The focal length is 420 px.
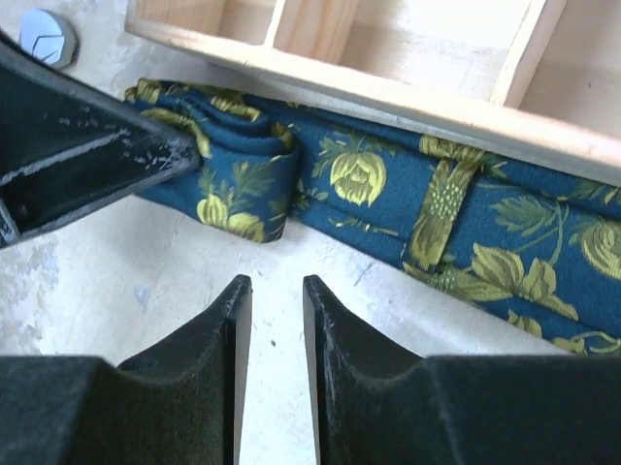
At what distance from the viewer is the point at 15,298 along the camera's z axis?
1.151 ft

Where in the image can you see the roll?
(240, 185)

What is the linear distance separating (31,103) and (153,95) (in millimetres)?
48

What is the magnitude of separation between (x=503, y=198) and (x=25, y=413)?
0.15m

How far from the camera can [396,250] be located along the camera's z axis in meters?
0.17

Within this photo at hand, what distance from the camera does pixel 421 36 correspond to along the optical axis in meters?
0.17

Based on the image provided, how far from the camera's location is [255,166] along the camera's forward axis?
0.17m

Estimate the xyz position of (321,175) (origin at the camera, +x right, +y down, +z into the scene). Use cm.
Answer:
(0.4, -2.4, 18.3)

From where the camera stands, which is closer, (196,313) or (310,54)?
(310,54)

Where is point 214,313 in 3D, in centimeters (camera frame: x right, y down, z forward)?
(-2.4, 2.0, 10.4)

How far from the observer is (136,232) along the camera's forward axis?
26.4 cm

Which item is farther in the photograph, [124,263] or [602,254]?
[124,263]

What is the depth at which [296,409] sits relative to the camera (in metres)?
0.22

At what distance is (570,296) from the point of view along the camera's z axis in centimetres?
14.4

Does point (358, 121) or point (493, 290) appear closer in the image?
point (493, 290)

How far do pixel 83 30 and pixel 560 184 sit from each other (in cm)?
29.3

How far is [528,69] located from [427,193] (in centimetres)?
5.0

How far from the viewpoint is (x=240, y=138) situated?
0.551 feet
